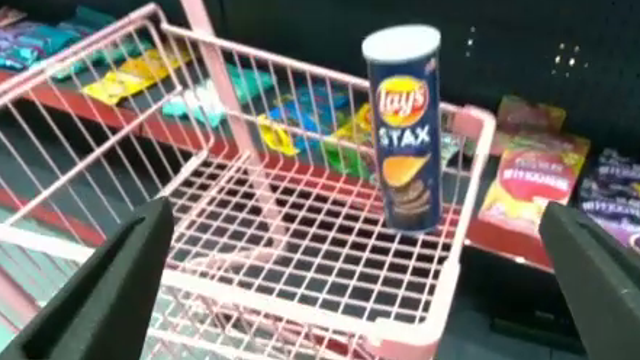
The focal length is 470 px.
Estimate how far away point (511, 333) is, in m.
1.017
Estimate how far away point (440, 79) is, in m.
0.891
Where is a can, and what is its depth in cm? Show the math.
Position in the image: (404, 128)
Opposite edges: (401, 26), (401, 230)
Span in the image = 230 - 26 = 204 px
Physical span: about 20.6 cm
Distance from the camera = focal length * physical span / span in the image = 470 * 20.6 / 204 = 47.5 cm
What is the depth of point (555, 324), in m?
0.999
